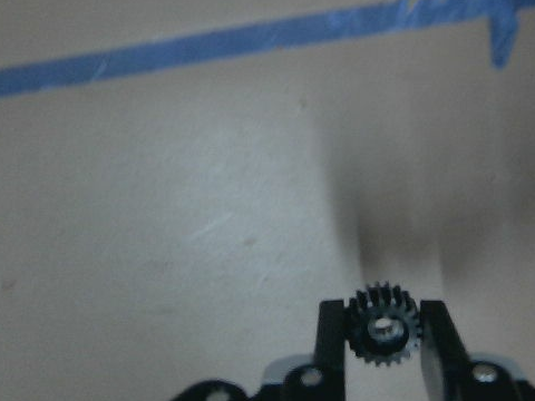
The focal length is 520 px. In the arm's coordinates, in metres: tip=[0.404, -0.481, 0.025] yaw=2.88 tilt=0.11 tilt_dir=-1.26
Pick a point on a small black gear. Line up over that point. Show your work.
Small black gear: pixel (382, 313)
Where the gripper would land: (382, 332)
Offset right in the image ~ 0.000 m
Offset up in the image ~ 0.010 m
Image right, in the arm's axes = (cos(yaw), sin(yaw)) = (cos(2.88), sin(2.88)) = (-0.966, 0.259)
Image up, in the arm's axes = (-sin(yaw), cos(yaw)) = (-0.259, -0.966)
Move = offset right * image right + offset up * image up = 0.000 * (-0.966, 0.259) + 0.010 * (-0.259, -0.966) = (-0.003, -0.010) m
Goal = tip + move = (0.404, -0.481) + (-0.003, -0.010) = (0.401, -0.491) m
Distance to move = sqrt((-0.003)**2 + (-0.010)**2) = 0.010 m
Lined up to begin with (within 0.02 m)? 0.010 < 0.02, so yes
